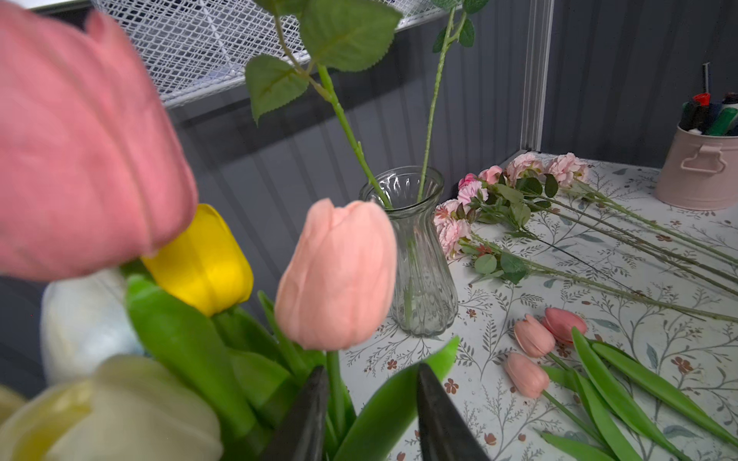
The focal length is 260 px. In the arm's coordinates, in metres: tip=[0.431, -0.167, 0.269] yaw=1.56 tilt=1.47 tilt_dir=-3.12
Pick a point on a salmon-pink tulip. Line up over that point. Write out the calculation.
Salmon-pink tulip: pixel (336, 275)
Spot straight below the gripper: (369, 376)
Offset right in the image: about 0.005 m (measured in the arm's xy plane; from this camera angle, the point appears left of the landing spot)
Offset up in the image: about -0.001 m
Image right, in the arm's axes = (cos(yaw), sin(yaw)) = (cos(1.56), sin(1.56)) = (0.011, 1.000)
Image up, in the arm's axes = (-sin(yaw), cos(yaw)) = (-1.000, 0.011)
Move = offset right * image right + offset up * image up = 0.005 * (0.011, 1.000) + (-0.001) * (-1.000, 0.011) = (0.001, 0.005) m
Goal = tip + move = (0.431, -0.167) + (0.001, 0.005) = (0.432, -0.162) m
Distance to move = sqrt(0.001^2 + 0.005^2) = 0.005 m
Lined up already (within 0.02 m)? 0.005 < 0.02, so yes
